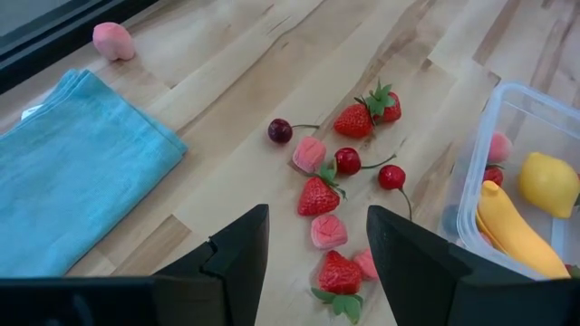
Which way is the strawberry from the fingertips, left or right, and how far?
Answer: 2.4 cm right.
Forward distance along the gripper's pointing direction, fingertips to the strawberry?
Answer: 8.2 cm.
